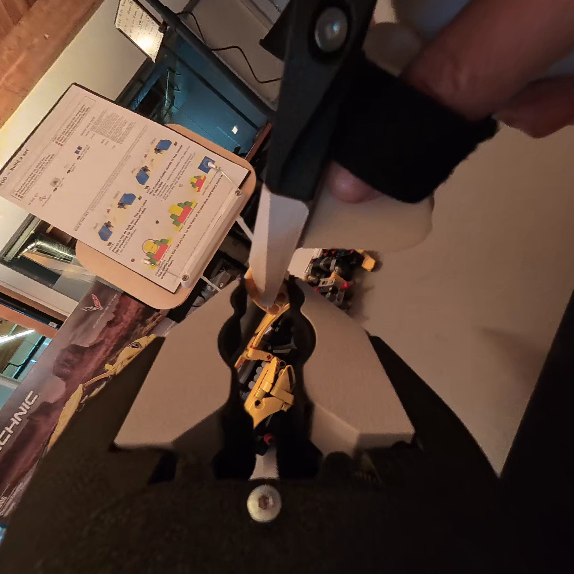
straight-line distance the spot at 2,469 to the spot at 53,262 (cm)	438
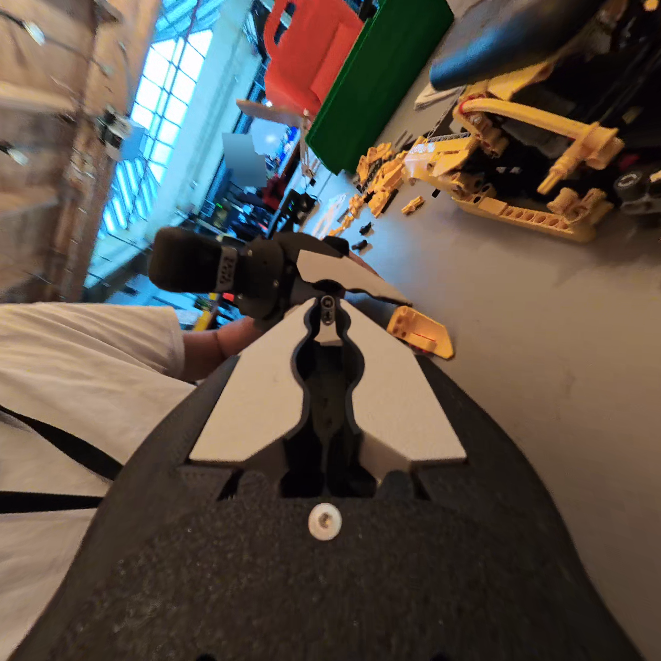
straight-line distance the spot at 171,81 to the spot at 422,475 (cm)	708
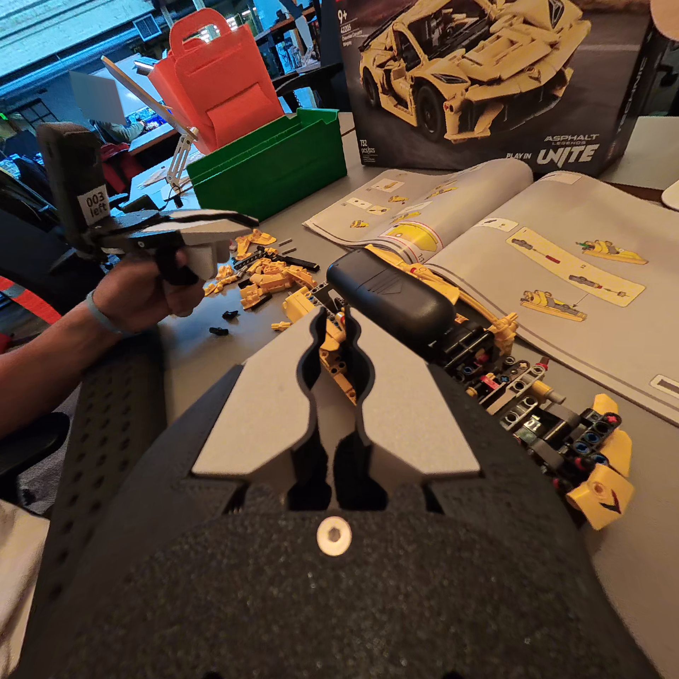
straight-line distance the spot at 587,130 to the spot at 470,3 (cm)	18
